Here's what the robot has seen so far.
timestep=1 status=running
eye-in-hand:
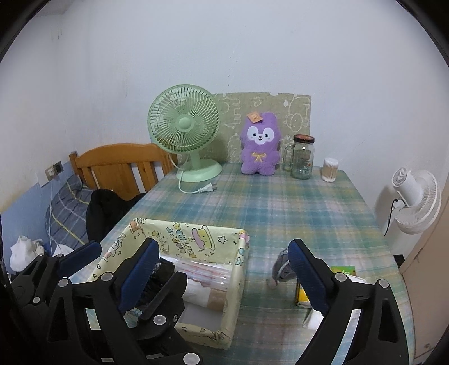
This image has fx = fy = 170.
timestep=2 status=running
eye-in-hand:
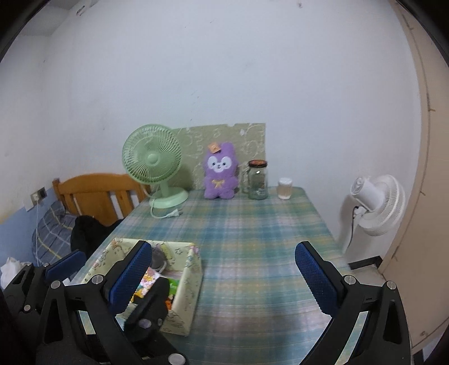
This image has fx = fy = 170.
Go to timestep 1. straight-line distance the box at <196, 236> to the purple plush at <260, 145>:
40.0 cm
